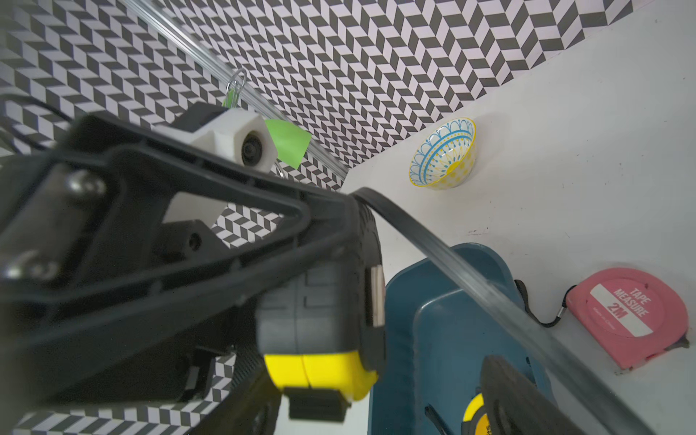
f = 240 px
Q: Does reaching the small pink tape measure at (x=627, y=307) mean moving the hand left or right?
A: right
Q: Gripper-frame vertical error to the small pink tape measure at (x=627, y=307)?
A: Down 3.9 centimeters.
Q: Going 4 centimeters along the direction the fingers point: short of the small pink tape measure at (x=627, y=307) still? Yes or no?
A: Yes.
